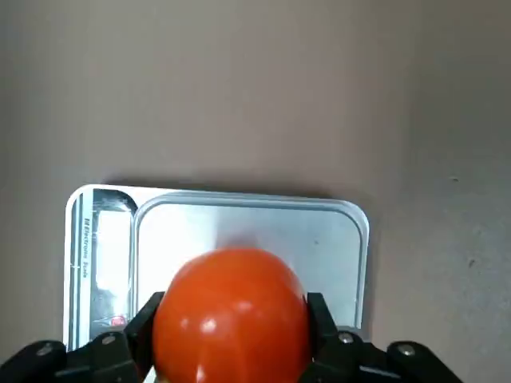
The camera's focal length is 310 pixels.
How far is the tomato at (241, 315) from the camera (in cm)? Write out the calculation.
Actual size ≈ 6.2 cm
Edge pixels: (156, 315), (307, 315)
Size in pixels = 307 − 156 = 151 px
Depth = focal length × actual size / size in pixels = 310 × 6.2 / 151 = 12.7 cm
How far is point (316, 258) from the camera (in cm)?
19.9
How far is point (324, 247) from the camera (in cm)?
19.8
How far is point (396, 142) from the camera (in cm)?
22.1
